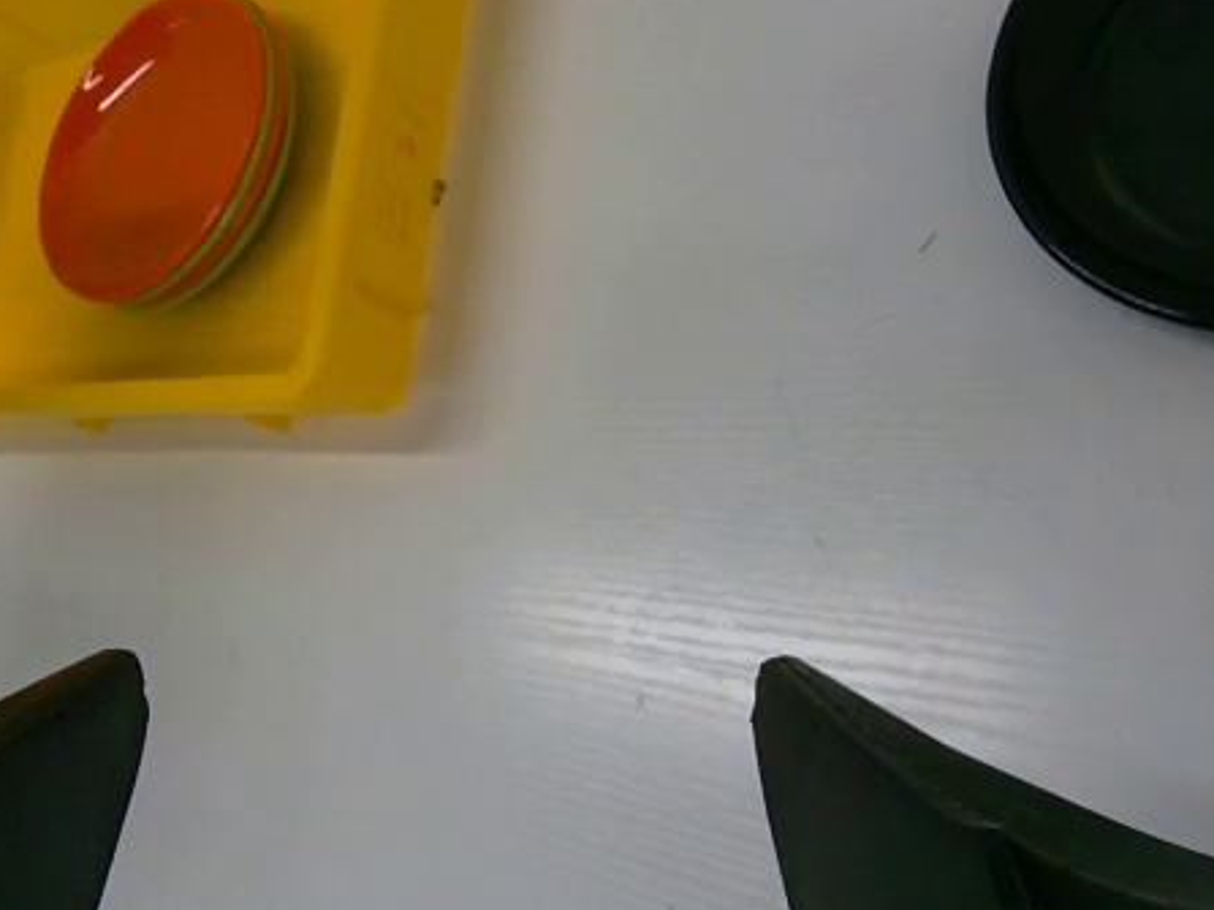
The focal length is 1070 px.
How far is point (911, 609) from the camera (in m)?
0.291
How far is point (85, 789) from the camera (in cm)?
12.8
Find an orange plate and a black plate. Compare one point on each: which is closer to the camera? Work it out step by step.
Orange plate: at (158, 142), depth: about 50.6 cm
Black plate: at (1182, 115), depth: about 27.0 cm
Depths: 27.0 < 50.6
Closer to the camera: black plate
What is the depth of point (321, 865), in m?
0.392
